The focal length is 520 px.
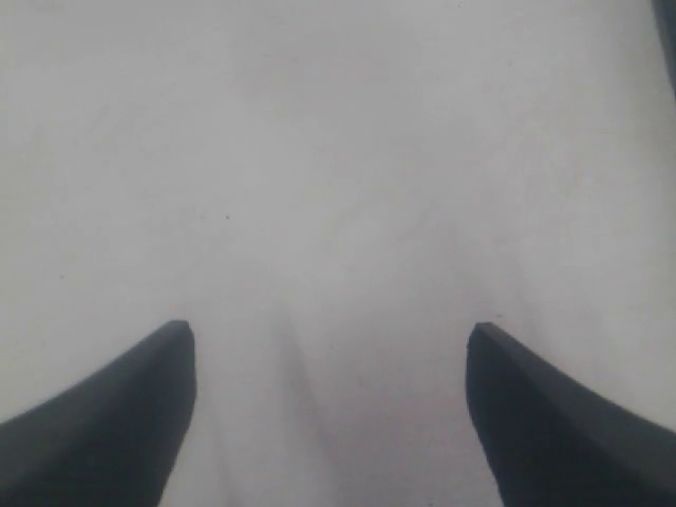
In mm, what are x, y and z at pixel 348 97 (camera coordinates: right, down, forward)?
(5, -59, 233)

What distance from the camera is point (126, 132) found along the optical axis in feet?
0.793

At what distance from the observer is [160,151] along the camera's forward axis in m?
0.237

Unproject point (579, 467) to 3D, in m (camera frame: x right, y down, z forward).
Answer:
(0.034, 0.033, 0.074)

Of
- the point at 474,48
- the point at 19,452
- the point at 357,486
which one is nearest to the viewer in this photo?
the point at 19,452

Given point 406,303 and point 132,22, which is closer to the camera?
point 406,303

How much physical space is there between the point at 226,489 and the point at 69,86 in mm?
195

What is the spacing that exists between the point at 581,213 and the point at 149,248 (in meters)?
0.181

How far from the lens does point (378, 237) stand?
0.217m

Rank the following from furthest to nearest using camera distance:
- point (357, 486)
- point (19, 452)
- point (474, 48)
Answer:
point (474, 48)
point (357, 486)
point (19, 452)

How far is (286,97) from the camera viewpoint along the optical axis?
23.6 cm

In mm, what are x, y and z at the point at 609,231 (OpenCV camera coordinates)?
(108, 1, 208)

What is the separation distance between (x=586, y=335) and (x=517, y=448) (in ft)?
0.404

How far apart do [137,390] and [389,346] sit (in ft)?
0.434

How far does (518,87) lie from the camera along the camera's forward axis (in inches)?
8.87

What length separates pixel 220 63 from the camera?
0.801 ft

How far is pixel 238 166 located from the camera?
0.231 metres

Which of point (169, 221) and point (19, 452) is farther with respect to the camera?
point (169, 221)

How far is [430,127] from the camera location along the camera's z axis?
0.738ft

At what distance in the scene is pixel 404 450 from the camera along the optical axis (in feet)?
0.654

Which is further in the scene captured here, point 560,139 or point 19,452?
point 560,139

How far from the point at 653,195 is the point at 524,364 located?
15.0 centimetres

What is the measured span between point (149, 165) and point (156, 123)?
2.1 cm
